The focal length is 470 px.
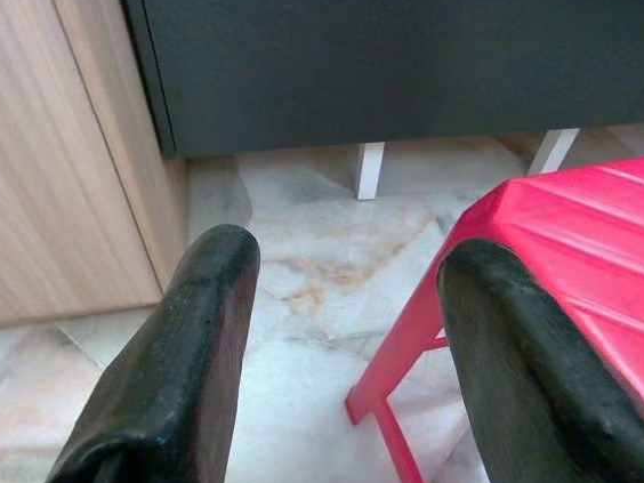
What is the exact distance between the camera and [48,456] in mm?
604

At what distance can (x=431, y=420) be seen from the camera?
0.66 meters

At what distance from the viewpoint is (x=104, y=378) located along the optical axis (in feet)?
0.20

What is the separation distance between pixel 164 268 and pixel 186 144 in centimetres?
18.4

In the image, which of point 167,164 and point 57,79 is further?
point 167,164

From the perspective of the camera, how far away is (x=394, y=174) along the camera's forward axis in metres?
1.03

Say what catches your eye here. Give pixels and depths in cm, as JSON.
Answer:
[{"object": "marble floor", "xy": [298, 300], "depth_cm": 78.7}]

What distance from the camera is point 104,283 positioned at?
2.005 ft

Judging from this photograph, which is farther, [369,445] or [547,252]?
[369,445]

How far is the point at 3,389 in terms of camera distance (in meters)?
0.66

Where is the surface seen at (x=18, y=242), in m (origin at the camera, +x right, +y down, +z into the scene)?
(-0.350, 0.001, 0.527)

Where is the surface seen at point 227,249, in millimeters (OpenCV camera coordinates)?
(-19, 2, 92)

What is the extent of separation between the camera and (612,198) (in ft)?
1.07

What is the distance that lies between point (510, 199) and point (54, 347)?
0.69 m

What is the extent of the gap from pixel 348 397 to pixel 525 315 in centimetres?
62.7

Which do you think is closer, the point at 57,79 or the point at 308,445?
the point at 57,79

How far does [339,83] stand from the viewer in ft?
2.11

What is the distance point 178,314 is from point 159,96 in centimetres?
59.7
